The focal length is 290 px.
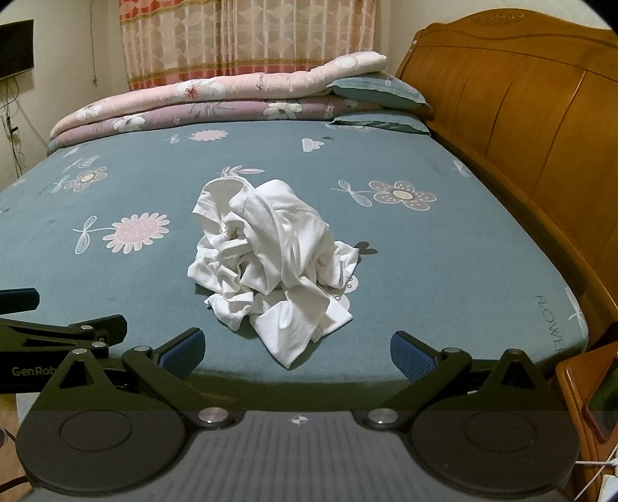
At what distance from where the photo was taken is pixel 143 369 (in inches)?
2.92

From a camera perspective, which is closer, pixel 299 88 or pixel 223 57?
pixel 299 88

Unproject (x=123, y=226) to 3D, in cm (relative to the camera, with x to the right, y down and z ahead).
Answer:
(-37.4, -8.6, 52.4)

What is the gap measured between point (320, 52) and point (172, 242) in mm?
2385

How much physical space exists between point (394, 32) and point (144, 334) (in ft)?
9.053

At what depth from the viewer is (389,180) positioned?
2.273ft

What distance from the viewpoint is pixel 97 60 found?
1.665m

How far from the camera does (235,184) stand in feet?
1.187

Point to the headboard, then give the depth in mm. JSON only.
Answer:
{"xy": [521, 128], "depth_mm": 531}

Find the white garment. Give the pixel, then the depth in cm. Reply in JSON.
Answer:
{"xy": [270, 263], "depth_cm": 32.9}

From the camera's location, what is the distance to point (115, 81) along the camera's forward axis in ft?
6.546

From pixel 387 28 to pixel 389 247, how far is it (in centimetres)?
251.3

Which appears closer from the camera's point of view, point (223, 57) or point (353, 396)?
point (353, 396)

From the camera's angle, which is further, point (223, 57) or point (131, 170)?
point (223, 57)

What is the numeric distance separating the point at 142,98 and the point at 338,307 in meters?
1.400

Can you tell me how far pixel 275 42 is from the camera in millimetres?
1927

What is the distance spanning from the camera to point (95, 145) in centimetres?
103.5

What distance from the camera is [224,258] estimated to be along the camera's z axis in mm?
348

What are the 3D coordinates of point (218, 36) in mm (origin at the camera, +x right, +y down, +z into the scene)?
(-721, -2024, 1857)
